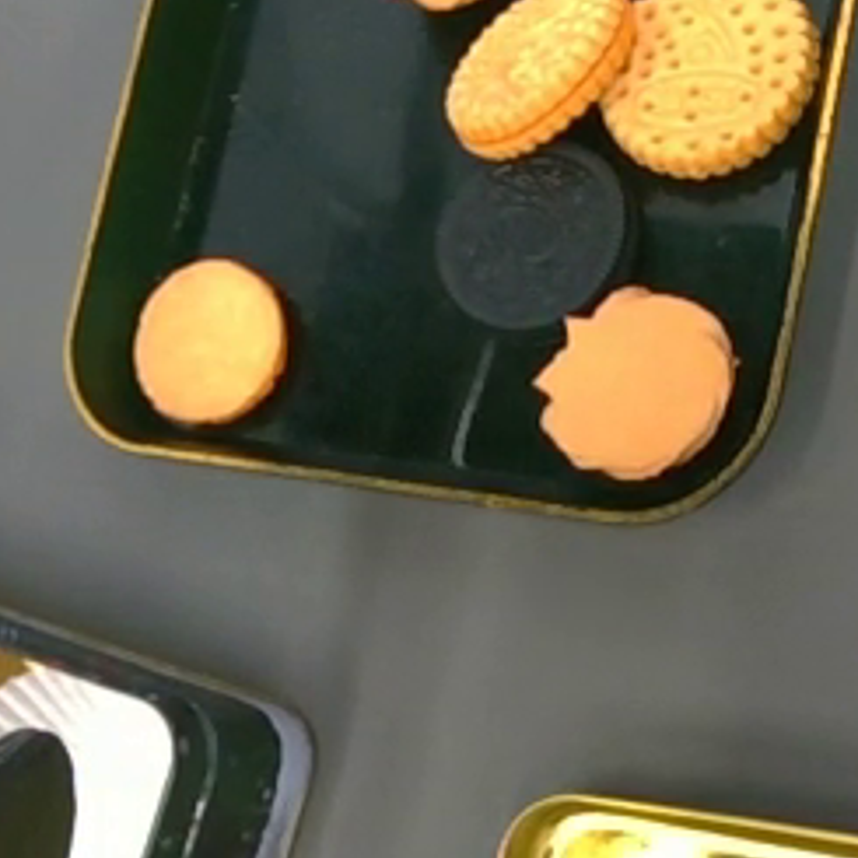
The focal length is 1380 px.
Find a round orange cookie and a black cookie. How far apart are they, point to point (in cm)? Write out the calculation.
Round orange cookie: pixel (726, 64), depth: about 29.5 cm
Black cookie: pixel (537, 232), depth: about 30.5 cm
Gap across the image: about 5.3 cm
Depth gap = 30.5 - 29.5 = 1.0 cm
Distance = sqrt(gap across the image^2 + depth gap^2) = sqrt(5.3^2 + 1.0^2) = 5.4 cm
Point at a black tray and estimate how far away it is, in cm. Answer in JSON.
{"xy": [281, 141], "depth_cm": 35.3}
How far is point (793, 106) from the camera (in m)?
0.290
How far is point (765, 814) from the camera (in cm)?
28.4
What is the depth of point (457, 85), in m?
0.314
